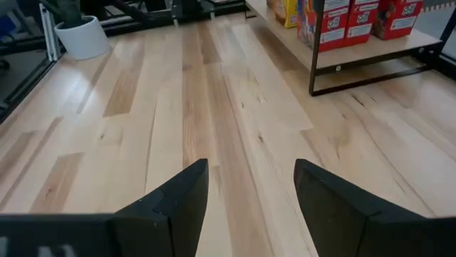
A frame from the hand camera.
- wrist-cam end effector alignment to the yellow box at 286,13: right: 9.0 centimeters / up: 10.8 centimeters
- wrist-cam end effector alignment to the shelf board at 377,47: right: 20.9 centimeters / up: 5.1 centimeters
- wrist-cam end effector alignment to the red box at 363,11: right: 17.5 centimeters / up: 9.8 centimeters
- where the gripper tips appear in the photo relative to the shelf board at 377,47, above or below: below
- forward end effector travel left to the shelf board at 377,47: 26.9 centimeters
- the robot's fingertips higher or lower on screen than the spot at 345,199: higher
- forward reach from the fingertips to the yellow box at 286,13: 37.3 centimeters
